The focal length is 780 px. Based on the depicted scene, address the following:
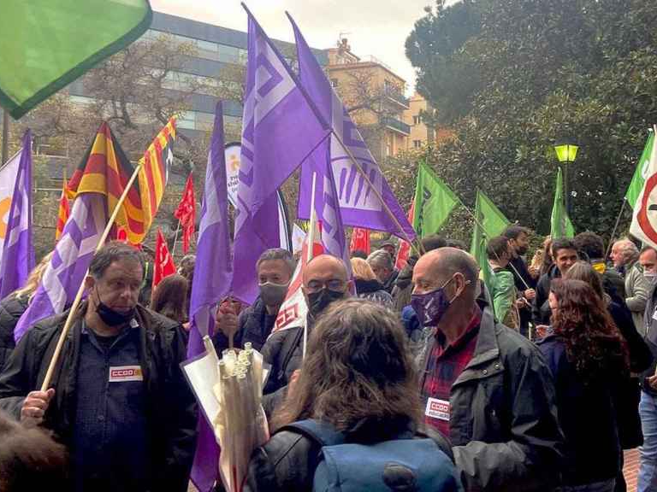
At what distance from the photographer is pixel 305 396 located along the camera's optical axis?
2151mm

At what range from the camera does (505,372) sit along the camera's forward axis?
9.08ft

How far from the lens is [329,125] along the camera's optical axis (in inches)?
204

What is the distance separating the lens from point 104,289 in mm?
3567

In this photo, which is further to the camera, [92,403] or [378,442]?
[92,403]

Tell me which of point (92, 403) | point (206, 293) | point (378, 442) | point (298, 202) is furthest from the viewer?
point (298, 202)

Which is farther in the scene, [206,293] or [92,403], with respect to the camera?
[206,293]

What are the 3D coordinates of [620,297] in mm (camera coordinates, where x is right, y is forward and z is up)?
(2077, 5439, -368)

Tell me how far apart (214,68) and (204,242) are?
69481 mm

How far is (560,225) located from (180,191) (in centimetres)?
2510

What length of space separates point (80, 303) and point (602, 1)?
18758mm

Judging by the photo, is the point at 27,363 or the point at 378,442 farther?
the point at 27,363

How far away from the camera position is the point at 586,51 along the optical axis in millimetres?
20225

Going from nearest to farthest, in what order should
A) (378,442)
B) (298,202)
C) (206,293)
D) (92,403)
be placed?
1. (378,442)
2. (92,403)
3. (206,293)
4. (298,202)

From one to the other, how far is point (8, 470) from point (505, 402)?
1938 mm

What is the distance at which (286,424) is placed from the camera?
81.7 inches

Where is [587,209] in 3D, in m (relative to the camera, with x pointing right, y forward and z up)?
(6.43, 19.04, 0.90)

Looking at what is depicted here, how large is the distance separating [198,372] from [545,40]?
1989cm

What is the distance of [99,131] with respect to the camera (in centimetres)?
519

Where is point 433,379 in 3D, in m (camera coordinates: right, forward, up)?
(0.42, 3.08, -0.53)

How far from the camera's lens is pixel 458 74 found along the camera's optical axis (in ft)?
119

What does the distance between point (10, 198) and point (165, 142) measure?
1.60 meters

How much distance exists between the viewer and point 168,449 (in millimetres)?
3536
